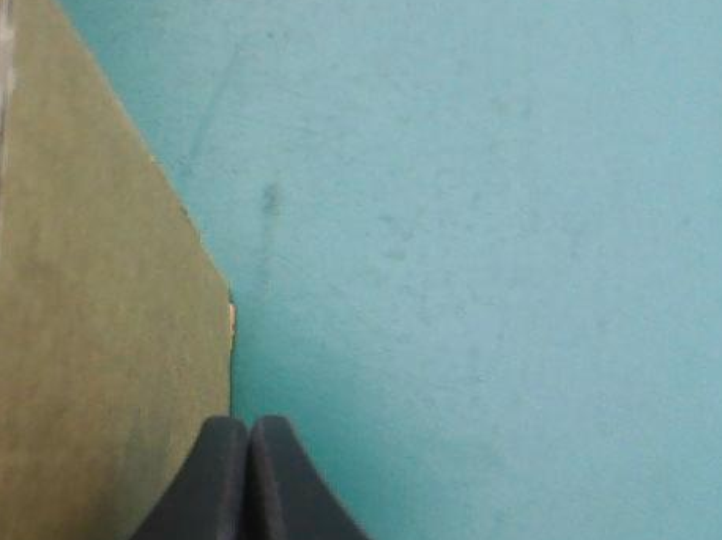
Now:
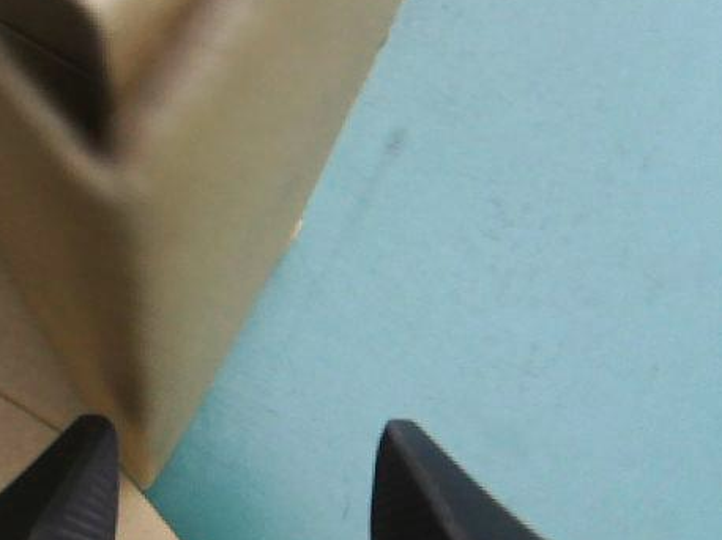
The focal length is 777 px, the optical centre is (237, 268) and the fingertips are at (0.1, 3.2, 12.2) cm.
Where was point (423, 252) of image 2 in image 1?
[334, 301]
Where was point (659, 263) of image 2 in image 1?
[574, 212]
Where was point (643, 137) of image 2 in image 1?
[514, 81]
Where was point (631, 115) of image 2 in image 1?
[496, 63]
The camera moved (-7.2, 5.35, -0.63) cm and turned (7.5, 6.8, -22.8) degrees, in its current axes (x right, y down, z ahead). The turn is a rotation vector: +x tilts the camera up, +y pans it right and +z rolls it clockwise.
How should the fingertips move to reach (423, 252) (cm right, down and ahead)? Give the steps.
Same point in image 1: (334, 301)
Lens distortion: small
With the camera's turn undone = (334, 301) rotated by (-7.5, -6.8, 22.8) degrees = (204, 418)
Shift in x = 204 − 423 = -219 px
Pixels from centre = 204 − 237 = -33 px
Depth = (focal length × move right − pixels from centre × move ahead) / shift = (777 × (-7.2) − (-33) × (-0.63)) / (-219) = (-5594.4 − 20.79) / (-219) = -5615.19 / (-219) = 25.6 cm
Right of the camera = (x − centre x) × depth / focal length = (423 − 237) × 25.6 / 777 = 6.1 cm
Down from the camera = (y − centre y) × depth / focal length = (252 − 268) × 25.6 / 777 = -0.5 cm
Offset = (right, down, depth) − fingertips = (6.1, -0.5, 25.6) − (0.1, 3.2, 12.2) = (6.0, -3.7, 13.4) cm
Between the fingers? no
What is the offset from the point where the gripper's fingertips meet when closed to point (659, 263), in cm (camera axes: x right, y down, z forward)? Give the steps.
Same point in image 1: (574, 212)
Lens distortion: small
With the camera's turn undone = (574, 212) rotated by (-7.5, -6.8, 22.8) degrees = (450, 424)
Shift in x = 450 − 659 = -209 px
Pixels from centre = 450 − 237 = 213 px
Depth = (focal length × move right − pixels from centre × move ahead) / shift = (777 × (-7.2) − 213 × (-0.63)) / (-209) = (-5594.4 − (-134.19)) / (-209) = -5460.21 / (-209) = 26.1 cm
Right of the camera ≈ 14.0 cm
Down from the camera ≈ -0.2 cm
Offset = (right, down, depth) − fingertips = (14.0, -0.2, 26.1) − (0.1, 3.2, 12.2) = (13.9, -3.4, 13.9) cm
Between the fingers? no
